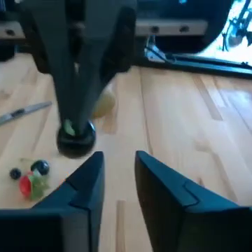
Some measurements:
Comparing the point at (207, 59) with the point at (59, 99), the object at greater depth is the point at (207, 59).
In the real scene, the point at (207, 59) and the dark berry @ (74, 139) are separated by 647mm, point to point.
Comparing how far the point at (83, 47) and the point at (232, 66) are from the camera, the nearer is the point at (83, 47).
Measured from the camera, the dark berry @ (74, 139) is 120mm away.
